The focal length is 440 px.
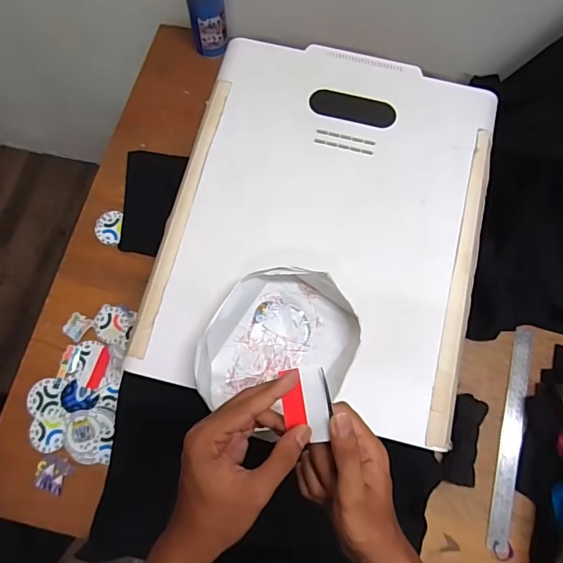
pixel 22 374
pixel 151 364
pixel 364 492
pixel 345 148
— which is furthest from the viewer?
pixel 22 374

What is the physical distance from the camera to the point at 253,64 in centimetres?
63.6

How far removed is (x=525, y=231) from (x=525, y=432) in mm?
304

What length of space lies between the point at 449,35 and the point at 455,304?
1.611ft

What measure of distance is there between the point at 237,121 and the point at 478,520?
664 mm

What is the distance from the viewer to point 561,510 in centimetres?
59.2

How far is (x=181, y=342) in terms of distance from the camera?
54.6 cm

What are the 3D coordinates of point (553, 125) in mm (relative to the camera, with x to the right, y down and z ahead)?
(361, -207, 587)

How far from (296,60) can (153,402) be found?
1.788 feet

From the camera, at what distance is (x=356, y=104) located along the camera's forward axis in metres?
0.63

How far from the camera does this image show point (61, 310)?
713 millimetres

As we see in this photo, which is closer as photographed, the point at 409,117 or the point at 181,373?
the point at 181,373

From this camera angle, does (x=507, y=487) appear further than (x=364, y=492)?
Yes

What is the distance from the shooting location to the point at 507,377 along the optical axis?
2.262ft

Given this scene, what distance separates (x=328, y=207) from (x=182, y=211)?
0.20 m

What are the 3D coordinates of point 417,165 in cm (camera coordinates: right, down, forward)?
(18.5, -15.7, 59.9)

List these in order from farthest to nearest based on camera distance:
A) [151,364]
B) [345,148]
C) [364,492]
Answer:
[345,148] → [151,364] → [364,492]

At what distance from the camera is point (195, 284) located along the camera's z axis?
56.5cm

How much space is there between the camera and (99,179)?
0.76 metres

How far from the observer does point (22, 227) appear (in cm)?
165.1

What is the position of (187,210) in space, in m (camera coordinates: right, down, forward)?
(-0.124, -0.094, 0.584)

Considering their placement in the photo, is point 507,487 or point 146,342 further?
point 507,487

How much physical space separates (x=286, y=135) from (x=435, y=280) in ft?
0.92
